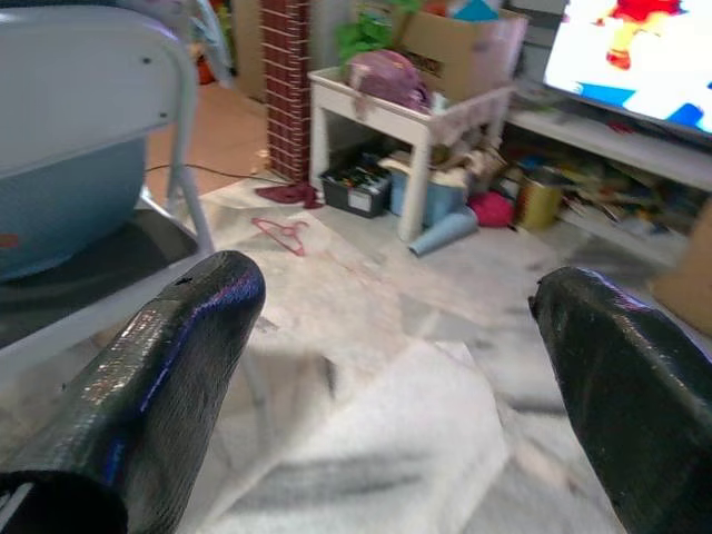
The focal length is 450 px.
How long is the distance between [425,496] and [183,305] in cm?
86.3

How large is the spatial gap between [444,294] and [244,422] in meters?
0.62

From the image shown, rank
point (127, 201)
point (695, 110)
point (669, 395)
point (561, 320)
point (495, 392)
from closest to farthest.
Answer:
point (669, 395) < point (561, 320) < point (127, 201) < point (495, 392) < point (695, 110)

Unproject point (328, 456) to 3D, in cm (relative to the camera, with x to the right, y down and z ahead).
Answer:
(-5.3, 37.0, 85.9)

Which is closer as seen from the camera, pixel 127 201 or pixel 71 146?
pixel 71 146

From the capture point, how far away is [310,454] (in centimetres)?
86.1

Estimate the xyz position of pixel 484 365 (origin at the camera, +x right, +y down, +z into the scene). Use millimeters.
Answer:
(298, 236, 1043)

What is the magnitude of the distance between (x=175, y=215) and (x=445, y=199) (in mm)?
843

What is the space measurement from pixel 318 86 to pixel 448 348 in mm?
867

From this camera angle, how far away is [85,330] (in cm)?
59.7

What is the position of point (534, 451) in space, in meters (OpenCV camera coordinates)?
(0.354, 0.371, 0.887)

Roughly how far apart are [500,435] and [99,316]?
762mm

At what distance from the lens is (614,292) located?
0.08 meters

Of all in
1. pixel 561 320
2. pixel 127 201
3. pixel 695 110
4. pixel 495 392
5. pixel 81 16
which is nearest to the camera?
pixel 561 320

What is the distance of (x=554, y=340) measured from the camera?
0.09 m

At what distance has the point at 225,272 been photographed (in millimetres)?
90

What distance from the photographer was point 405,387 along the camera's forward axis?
985 millimetres

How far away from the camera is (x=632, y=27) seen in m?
1.30

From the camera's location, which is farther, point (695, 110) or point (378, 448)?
point (695, 110)

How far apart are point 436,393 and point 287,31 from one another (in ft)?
3.59

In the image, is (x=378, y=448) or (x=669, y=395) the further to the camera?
(x=378, y=448)

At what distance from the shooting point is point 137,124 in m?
0.56

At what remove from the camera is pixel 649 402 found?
0.07 meters
